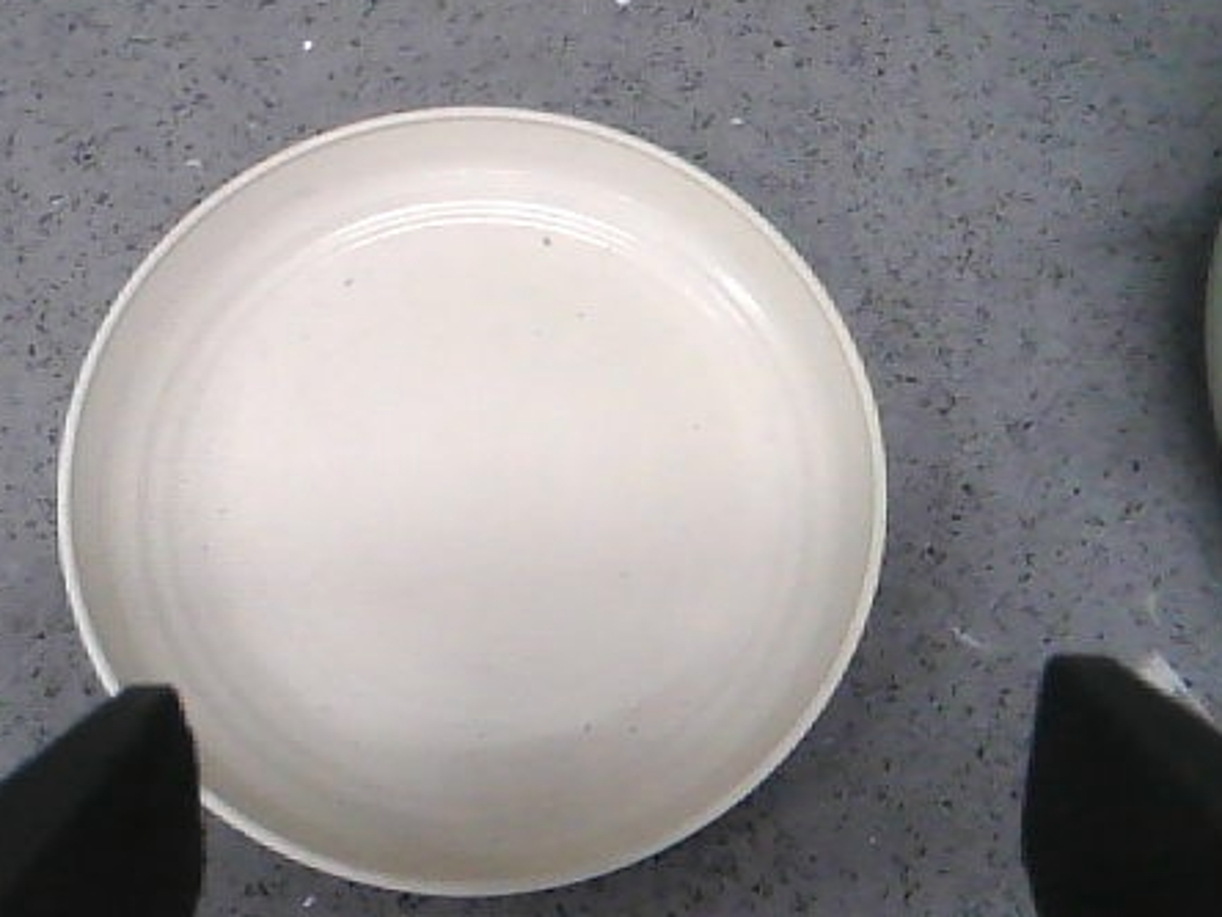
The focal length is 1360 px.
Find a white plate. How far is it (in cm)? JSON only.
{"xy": [477, 505], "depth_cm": 34.8}
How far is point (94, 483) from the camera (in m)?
0.325
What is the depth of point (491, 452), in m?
0.354
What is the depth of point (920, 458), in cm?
37.1
